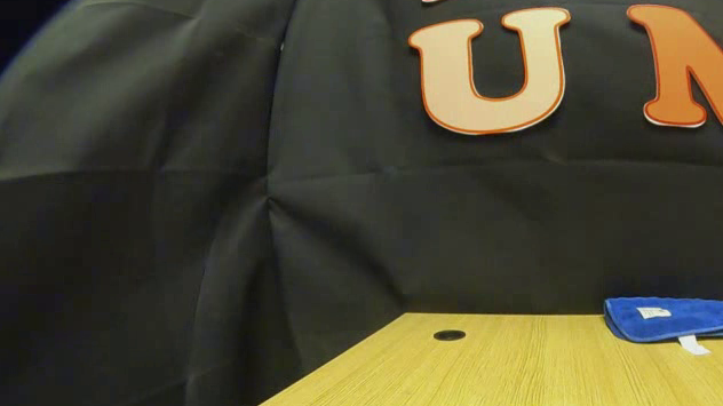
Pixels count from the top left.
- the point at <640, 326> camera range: 43 cm.
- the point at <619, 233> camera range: 54 cm.
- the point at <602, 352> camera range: 40 cm.
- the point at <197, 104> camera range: 63 cm.
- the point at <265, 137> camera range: 77 cm.
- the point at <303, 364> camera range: 75 cm.
